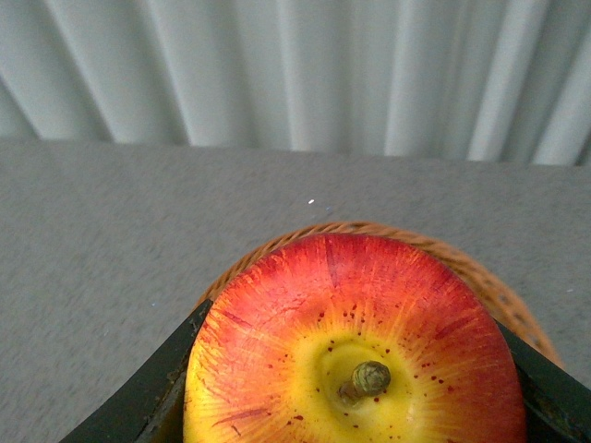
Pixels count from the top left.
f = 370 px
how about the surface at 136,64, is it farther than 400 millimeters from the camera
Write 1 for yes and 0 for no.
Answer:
1
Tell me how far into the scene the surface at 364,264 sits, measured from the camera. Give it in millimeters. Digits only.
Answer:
71
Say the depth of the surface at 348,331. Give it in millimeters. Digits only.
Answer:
67
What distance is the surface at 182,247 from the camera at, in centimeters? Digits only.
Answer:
41.2
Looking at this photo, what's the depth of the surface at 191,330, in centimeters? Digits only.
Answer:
7.9
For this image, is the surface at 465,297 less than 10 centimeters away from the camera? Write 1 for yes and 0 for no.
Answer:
1
